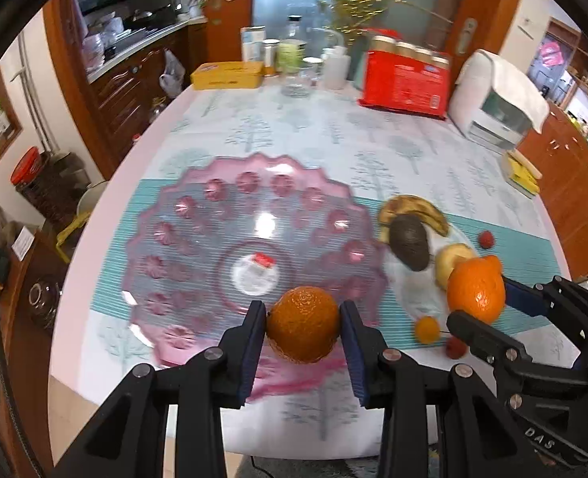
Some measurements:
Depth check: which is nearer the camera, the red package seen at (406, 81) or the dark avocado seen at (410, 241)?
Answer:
The dark avocado.
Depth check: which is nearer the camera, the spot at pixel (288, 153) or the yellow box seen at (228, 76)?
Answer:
The spot at pixel (288, 153).
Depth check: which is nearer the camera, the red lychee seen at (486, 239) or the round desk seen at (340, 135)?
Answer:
The red lychee.
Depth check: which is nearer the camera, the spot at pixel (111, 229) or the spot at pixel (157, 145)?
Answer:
The spot at pixel (111, 229).
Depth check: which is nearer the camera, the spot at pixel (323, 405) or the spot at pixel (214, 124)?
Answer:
The spot at pixel (323, 405).
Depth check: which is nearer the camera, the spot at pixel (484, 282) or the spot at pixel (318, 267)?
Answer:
The spot at pixel (484, 282).
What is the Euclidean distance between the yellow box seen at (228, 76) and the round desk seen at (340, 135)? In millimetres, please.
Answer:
About 341 mm.
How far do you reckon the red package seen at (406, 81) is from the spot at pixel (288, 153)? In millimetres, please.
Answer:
About 394 mm.
